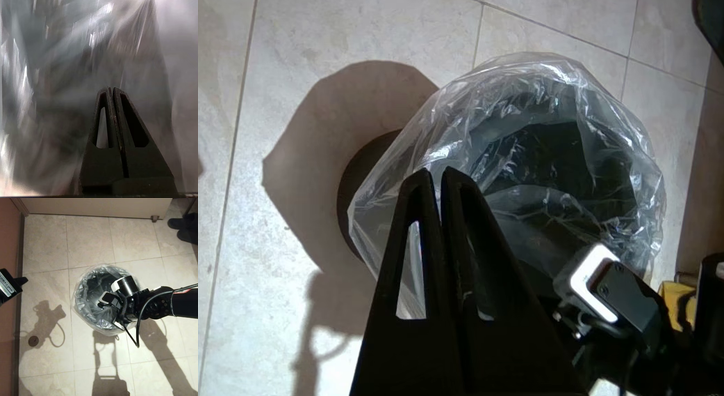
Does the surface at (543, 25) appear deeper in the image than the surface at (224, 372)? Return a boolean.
true
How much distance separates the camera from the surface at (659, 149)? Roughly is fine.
89 cm
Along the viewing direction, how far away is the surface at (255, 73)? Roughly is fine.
51 cm
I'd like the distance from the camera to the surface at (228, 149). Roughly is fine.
50 cm
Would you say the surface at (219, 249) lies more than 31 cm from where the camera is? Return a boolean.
true
